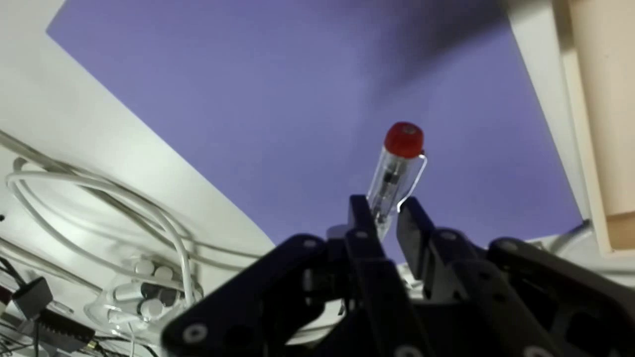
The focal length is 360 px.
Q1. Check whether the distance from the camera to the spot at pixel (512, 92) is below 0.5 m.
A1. Yes.

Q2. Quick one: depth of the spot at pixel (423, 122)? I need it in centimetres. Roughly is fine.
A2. 25 cm.

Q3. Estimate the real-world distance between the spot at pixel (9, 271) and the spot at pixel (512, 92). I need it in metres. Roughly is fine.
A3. 0.74 m.

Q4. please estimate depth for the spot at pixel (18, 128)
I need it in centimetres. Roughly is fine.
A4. 34 cm.

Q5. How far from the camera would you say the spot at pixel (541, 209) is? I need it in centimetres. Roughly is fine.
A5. 28 cm.

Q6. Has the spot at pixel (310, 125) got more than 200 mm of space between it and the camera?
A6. Yes.

